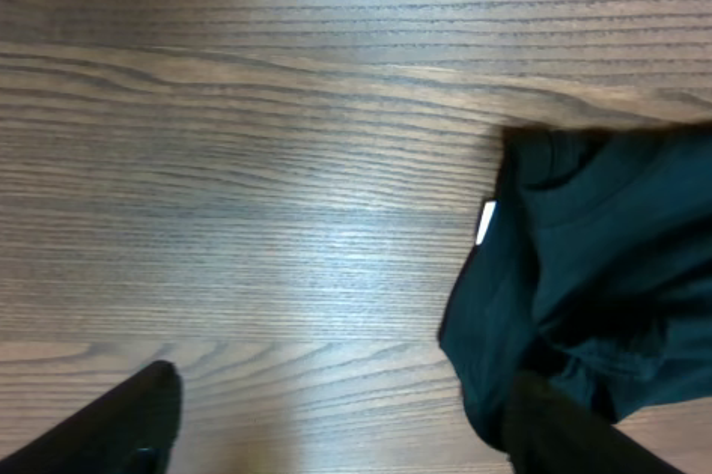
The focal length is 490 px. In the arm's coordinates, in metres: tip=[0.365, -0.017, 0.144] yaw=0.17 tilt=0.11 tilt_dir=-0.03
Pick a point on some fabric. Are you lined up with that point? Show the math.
Fabric: at (640, 289)
Spot straight below the gripper: (309, 138)
Offset right in the image ≈ 0.195 m
Offset up in the image ≈ -0.096 m
Image right, in the arm's axes = (cos(yaw), sin(yaw)) = (cos(0.17), sin(0.17)) = (0.986, 0.169)
Image up, in the arm's axes = (-sin(yaw), cos(yaw)) = (-0.169, 0.986)
Move = offset right × image right + offset up × image up = 0.195 × (0.986, 0.169) + (-0.096) × (-0.169, 0.986) = (0.208, -0.062) m
Target = tip + move = (0.365, -0.017) + (0.208, -0.062) = (0.573, -0.079) m
Distance to move = √(0.208² + (-0.062)²) = 0.217 m
Lined up (within 0.02 m)? 0.217 ≥ 0.02, so no
